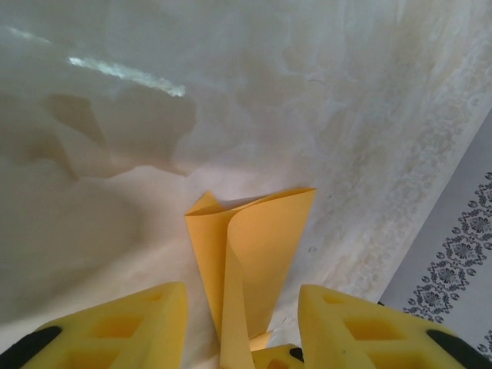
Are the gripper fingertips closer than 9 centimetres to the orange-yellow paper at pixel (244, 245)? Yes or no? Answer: yes
